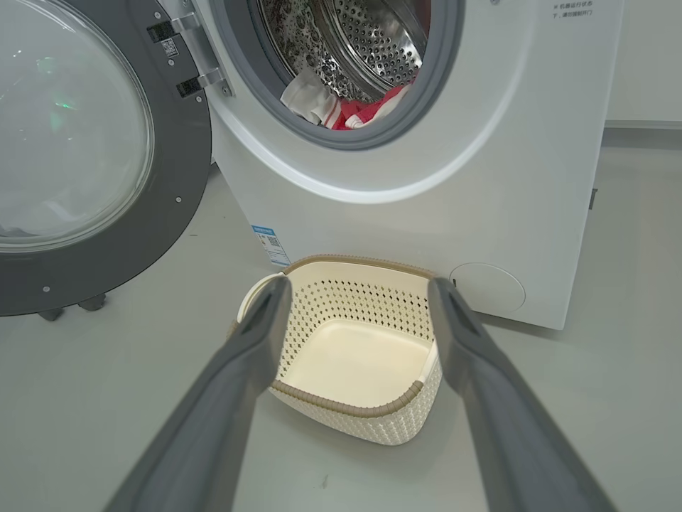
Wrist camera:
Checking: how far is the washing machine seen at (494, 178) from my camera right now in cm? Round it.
37

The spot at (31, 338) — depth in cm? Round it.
83

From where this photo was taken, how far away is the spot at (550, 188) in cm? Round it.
35

